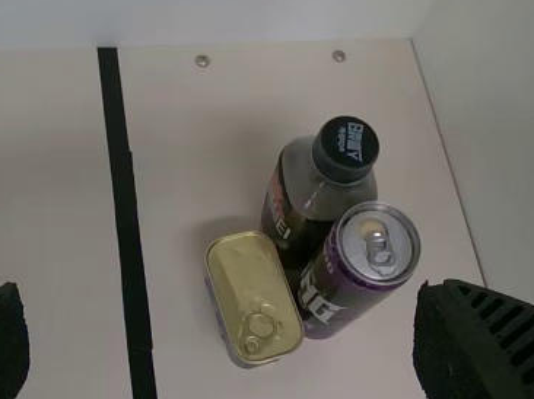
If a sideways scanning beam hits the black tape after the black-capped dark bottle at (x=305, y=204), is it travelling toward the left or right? Left
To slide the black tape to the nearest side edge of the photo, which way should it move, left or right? Left
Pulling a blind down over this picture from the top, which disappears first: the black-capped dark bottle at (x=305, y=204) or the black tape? The black-capped dark bottle
